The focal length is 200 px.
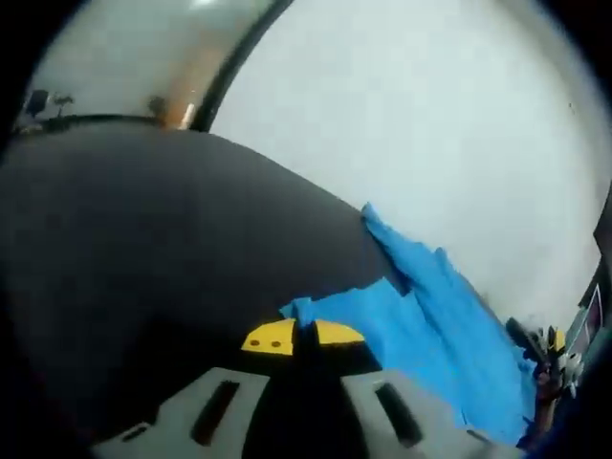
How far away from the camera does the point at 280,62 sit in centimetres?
51.3

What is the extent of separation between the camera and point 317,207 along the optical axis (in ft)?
1.310

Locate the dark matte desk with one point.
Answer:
(143, 249)

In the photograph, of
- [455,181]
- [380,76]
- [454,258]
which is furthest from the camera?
[454,258]

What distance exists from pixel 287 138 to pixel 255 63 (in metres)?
0.329

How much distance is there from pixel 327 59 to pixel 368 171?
41.5 centimetres

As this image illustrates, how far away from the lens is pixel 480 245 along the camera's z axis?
61.6cm

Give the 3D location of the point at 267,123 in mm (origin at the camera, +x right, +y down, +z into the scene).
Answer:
(-142, -351, 598)

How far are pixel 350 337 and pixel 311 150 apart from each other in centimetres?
60.6

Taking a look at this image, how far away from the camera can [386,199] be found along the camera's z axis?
0.627 metres

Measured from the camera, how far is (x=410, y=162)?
57.3cm

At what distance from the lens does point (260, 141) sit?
62.0 centimetres

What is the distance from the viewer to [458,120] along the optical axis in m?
0.485

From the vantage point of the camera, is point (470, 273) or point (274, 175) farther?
point (470, 273)

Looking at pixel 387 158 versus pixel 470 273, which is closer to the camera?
pixel 387 158

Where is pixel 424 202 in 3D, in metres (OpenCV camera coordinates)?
(0.389, -0.093, 0.608)

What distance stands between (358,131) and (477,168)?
1.554 ft

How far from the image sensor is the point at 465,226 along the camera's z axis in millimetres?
606
